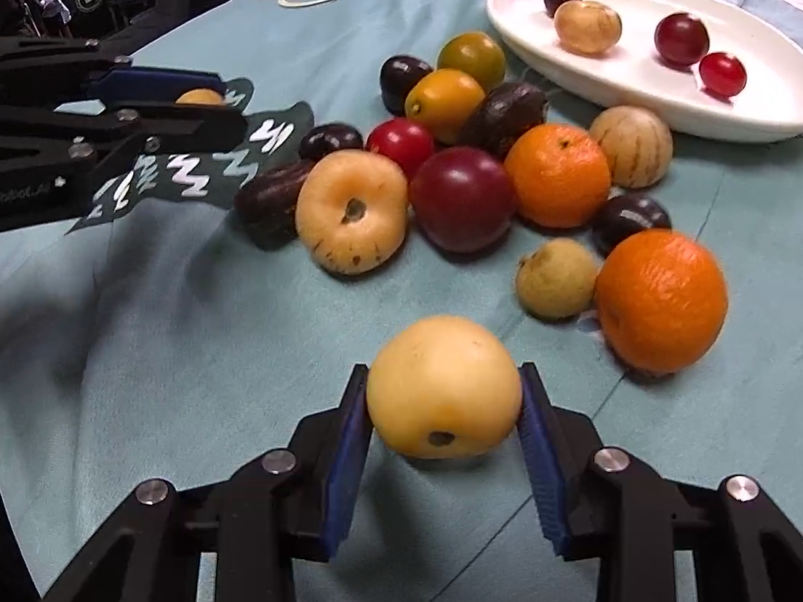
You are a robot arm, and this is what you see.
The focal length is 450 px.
In the wrist camera image, does the orange at (661,291) need to be moved right or left to be at the white oval plate at (786,98)?

Right

If the gripper picked up the white oval plate at (786,98), would it bring it closer to the camera or farther from the camera to place it at the apple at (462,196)?

Closer

Please state whether the white oval plate at (786,98) is down or up from the apple in the image frame.

Up

Does the apple measure under 0.07 meters across?

Yes

Depth from the camera, the white oval plate at (786,98) as reference: is the orange at (661,291) farther or closer?

Closer

Judging by the photo, is the apple more to the left or more to the right than the white oval plate at (786,98)?

Left

Should the white oval plate at (786,98) go down or up in the frame in order to reach the orange at (661,291)?

Down

